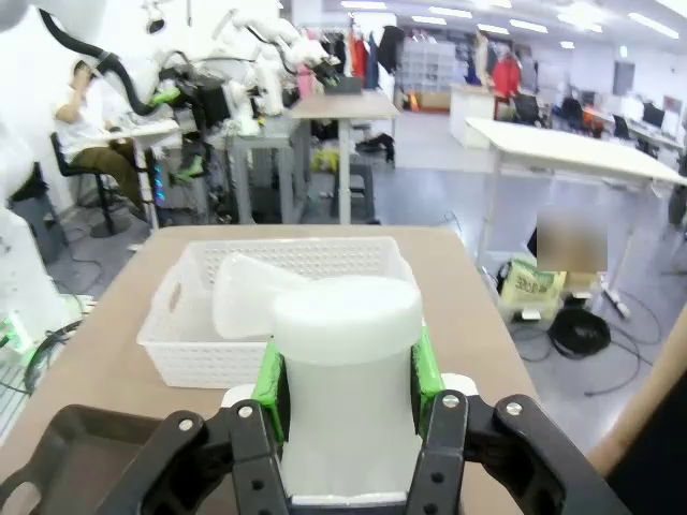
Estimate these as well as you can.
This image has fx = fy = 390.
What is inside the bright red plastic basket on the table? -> The basket is white, not red; it holds a white plastic container.
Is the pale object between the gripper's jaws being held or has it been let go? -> It is being held between the jaws.
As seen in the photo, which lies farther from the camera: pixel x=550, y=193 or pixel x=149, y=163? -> pixel x=550, y=193
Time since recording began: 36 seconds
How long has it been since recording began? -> 36 seconds
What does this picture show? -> A robotic gripper with green-lined jaws holds a whitish container over a table with a plastic basket and a dark pan, in a busy lab with robot arms and desks.
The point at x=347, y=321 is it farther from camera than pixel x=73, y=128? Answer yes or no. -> No
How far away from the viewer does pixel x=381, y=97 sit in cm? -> 263
